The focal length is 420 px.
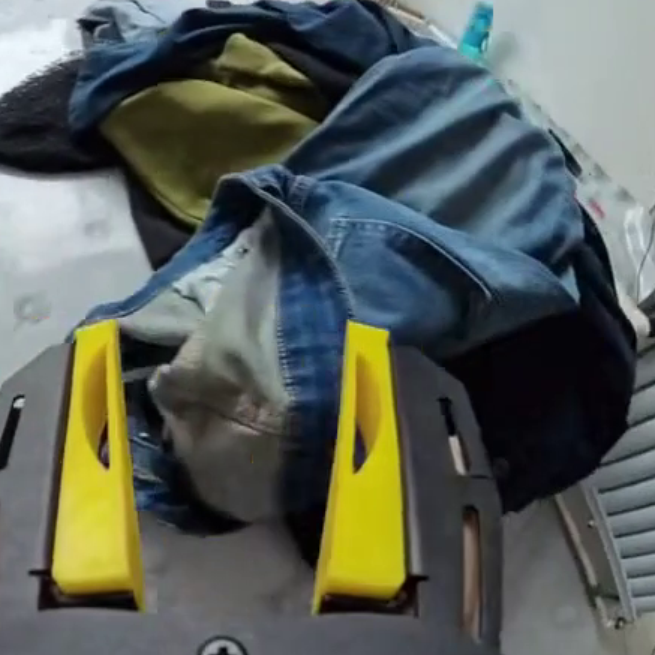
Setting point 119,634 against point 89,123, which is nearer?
point 119,634

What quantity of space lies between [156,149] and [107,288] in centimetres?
19.0

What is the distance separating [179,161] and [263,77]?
5.52 inches

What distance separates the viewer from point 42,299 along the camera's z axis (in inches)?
14.14

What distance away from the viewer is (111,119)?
43.6 cm

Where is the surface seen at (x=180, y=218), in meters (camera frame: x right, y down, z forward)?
(-0.161, -0.126, 0.446)

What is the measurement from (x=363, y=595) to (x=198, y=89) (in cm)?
50.7

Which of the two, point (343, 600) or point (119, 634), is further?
point (343, 600)

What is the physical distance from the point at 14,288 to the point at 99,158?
0.706 ft

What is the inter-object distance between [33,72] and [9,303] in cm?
46.7

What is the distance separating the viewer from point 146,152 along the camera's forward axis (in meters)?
0.457

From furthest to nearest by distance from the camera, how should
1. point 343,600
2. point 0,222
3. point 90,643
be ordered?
point 0,222 → point 343,600 → point 90,643

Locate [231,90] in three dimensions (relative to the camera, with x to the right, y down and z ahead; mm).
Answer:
(-94, -265, 422)

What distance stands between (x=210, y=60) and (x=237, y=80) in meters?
0.052

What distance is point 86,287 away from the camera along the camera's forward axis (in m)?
0.388

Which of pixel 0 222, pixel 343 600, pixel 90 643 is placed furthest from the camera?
pixel 0 222

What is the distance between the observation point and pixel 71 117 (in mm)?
440

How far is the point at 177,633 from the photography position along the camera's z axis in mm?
43

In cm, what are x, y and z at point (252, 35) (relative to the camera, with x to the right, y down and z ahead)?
(-7.0, -35.8, 44.4)

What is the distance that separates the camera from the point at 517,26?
118.5 centimetres

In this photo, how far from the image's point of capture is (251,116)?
16.46 inches

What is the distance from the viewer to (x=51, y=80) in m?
0.501

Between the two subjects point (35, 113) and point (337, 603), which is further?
point (35, 113)
